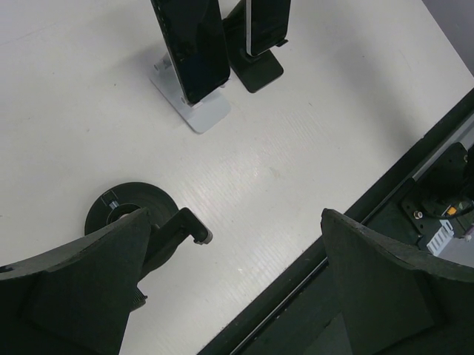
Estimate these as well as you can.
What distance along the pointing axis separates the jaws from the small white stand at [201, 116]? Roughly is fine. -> 245mm.
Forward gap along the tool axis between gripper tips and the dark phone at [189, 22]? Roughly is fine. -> 227mm.
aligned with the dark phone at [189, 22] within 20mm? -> Nope.
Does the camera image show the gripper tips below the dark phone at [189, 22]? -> Yep.
